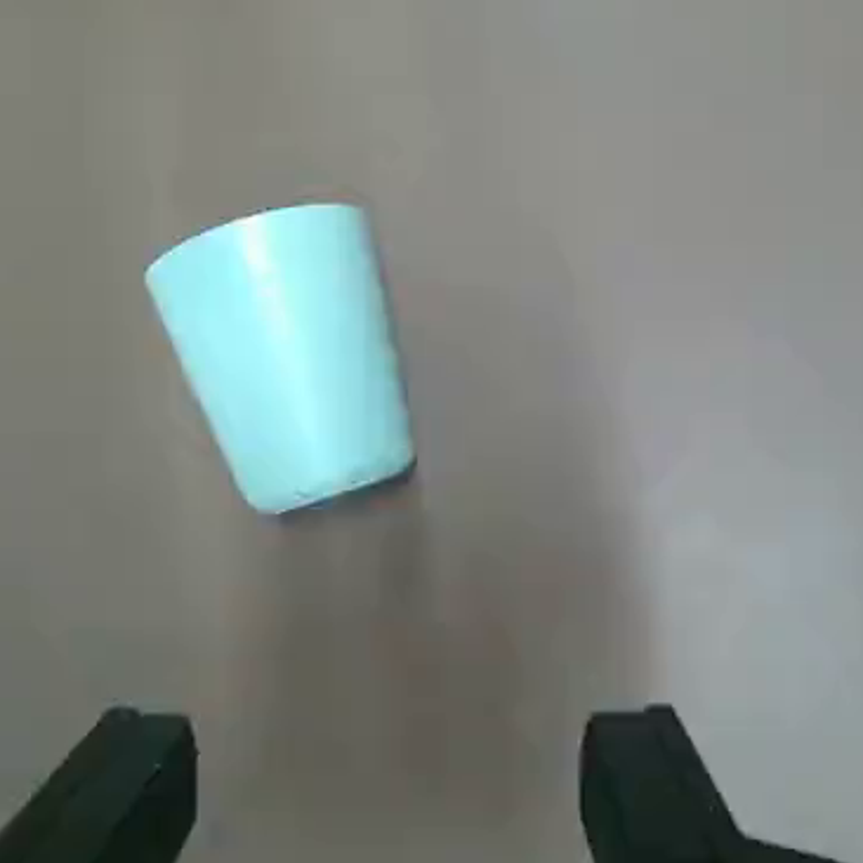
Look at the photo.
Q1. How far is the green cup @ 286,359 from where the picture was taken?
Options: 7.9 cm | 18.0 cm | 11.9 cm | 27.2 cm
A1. 27.2 cm

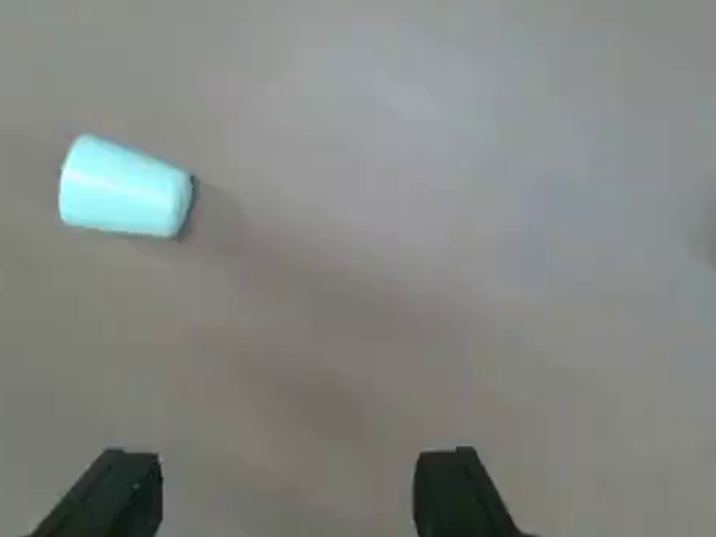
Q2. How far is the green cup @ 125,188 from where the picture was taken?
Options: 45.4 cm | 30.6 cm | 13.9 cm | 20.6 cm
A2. 45.4 cm

